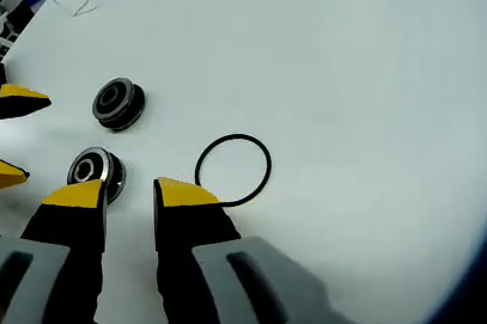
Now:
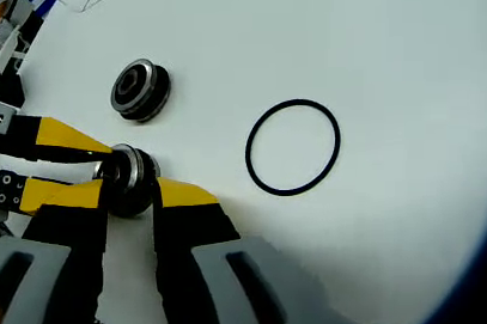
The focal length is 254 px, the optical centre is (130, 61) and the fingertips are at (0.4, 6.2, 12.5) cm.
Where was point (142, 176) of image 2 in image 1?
[110, 176]
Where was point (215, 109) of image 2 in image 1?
[178, 129]
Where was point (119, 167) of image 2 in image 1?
[92, 167]
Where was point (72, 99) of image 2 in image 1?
[54, 98]
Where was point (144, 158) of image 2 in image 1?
[114, 161]
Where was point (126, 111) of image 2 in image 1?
[104, 120]
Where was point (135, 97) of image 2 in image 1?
[114, 109]
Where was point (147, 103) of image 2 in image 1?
[123, 116]
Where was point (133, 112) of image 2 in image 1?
[110, 122]
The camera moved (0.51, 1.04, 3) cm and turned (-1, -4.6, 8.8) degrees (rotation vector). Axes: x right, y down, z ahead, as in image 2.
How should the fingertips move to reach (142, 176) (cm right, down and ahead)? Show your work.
Same point in image 1: (110, 176)
Lens distortion: small
Corrected for the turn = (110, 176) rotated by (1, 4.6, -8.8) degrees = (148, 171)
Disparity in x = 148 - 142 = 6 px, too small to triangulate
Depth ≈ 12.5 cm
Right of the camera ≈ 0.6 cm
Down from the camera ≈ 6.2 cm
From the fingertips = (right, down, depth) - fingertips = (0.6, 6.2, 12.5) - (0.4, 6.2, 12.5) = (0.2, 0.0, 0.0) cm
Would closing now pinch that exact spot? yes
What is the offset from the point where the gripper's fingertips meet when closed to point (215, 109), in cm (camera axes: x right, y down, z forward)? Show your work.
Same point in image 1: (178, 129)
Lens distortion: small
Corrected for the turn = (178, 129) rotated by (1, 4.6, -8.8) degrees = (209, 116)
Disparity in y = 116 - 109 = 7 px, too small to triangulate
Depth ≈ 13.1 cm
Right of the camera ≈ 4.7 cm
Down from the camera ≈ 2.6 cm
From the fingertips = (right, down, depth) - fingertips = (4.7, 2.6, 13.1) - (0.4, 6.2, 12.5) = (4.3, -3.6, 0.6) cm
Would closing now pinch that exact spot? no
